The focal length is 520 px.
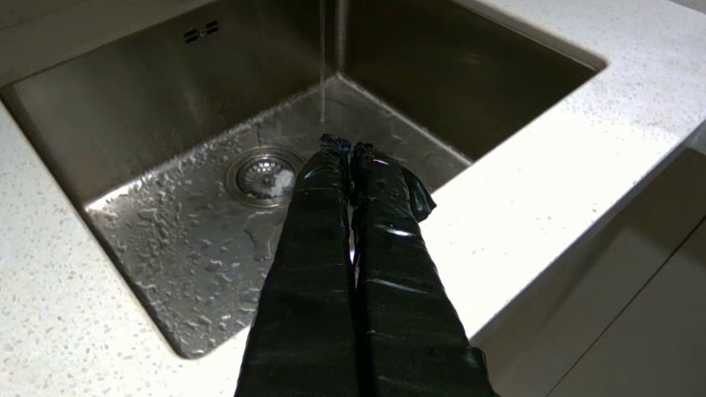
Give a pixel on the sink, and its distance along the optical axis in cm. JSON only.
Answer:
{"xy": [423, 68], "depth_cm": 73.6}

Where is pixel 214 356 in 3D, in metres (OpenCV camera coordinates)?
(-0.087, 0.099, 0.315)

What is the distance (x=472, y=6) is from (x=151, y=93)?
0.405 m

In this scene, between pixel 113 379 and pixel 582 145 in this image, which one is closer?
pixel 113 379

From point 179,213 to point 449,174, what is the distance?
1.216 ft

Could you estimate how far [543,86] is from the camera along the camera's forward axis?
0.617 metres

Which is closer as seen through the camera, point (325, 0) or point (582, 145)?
point (582, 145)

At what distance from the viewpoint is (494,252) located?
385mm

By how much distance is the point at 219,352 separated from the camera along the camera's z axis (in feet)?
1.039

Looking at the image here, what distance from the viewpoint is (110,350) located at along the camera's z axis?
311 millimetres

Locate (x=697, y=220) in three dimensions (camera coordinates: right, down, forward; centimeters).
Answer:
(35.6, 2.4, 57.7)

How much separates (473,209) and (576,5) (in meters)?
0.350

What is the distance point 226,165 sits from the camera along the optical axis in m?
0.717

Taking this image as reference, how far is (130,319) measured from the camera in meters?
0.326

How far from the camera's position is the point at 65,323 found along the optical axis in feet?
1.053

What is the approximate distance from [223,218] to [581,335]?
0.547 meters

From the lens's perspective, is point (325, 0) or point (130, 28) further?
point (325, 0)

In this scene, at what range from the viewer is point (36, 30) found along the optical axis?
1.816 ft
